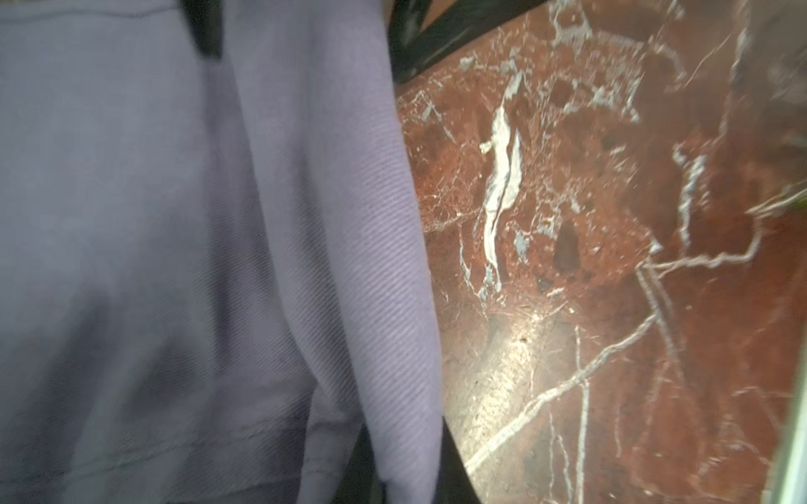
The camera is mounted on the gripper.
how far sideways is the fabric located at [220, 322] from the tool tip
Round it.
Left 8 cm.
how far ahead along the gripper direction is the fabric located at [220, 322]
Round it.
3 cm.
